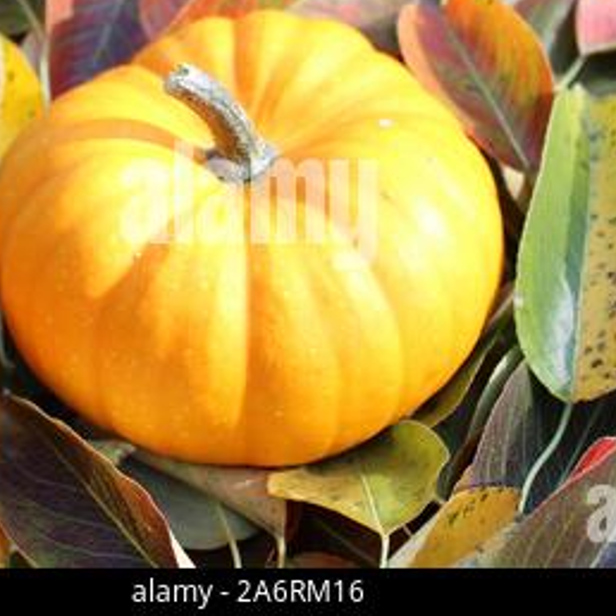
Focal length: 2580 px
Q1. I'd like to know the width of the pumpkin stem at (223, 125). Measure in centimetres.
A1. around 0.7 centimetres

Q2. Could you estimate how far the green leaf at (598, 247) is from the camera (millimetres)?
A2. around 474 millimetres

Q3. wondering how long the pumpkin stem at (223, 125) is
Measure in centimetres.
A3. around 2.5 centimetres

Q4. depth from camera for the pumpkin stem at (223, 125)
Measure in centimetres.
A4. around 47.2 centimetres

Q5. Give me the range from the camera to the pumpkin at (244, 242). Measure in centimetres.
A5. around 46.4 centimetres

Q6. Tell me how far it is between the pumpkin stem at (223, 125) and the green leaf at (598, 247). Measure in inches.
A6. around 2.8 inches

